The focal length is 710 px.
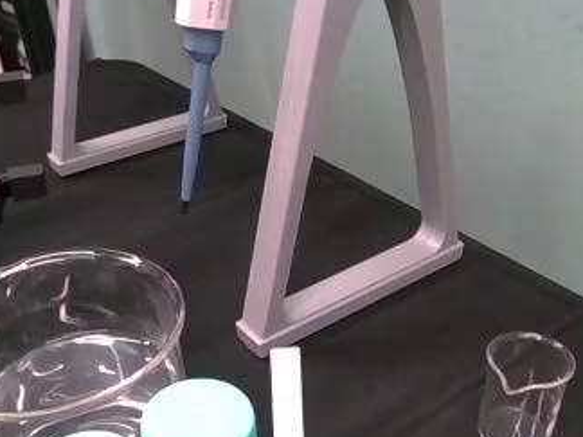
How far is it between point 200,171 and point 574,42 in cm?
37.0

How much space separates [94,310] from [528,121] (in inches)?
23.08

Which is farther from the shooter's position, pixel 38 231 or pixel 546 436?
pixel 38 231

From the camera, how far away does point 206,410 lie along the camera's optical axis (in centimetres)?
20.4

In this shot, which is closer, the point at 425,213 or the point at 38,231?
the point at 425,213

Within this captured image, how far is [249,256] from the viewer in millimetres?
486

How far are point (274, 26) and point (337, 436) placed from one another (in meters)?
0.802

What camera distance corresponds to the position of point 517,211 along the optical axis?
2.650 ft

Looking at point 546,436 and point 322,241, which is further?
point 322,241

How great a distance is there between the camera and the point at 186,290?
1.495 feet

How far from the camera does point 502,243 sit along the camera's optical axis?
84.3 cm

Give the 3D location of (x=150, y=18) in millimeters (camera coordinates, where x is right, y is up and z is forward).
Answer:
(-273, 381, 1400)

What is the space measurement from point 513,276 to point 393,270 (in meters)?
0.081

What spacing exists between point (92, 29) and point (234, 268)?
1304 mm

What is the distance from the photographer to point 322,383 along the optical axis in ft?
1.259

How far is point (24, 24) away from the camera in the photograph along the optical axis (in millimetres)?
1103

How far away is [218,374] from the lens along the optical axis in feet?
1.273

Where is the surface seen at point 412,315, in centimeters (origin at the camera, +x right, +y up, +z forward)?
(7.3, -6.0, 43.1)

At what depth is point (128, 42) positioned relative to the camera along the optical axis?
1.512m

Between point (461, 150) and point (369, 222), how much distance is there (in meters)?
0.360

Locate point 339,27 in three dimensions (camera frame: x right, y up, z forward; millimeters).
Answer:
(21, 86, 338)

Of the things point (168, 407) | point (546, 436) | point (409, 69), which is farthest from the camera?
point (409, 69)

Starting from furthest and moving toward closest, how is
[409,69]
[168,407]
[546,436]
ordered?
1. [409,69]
2. [546,436]
3. [168,407]
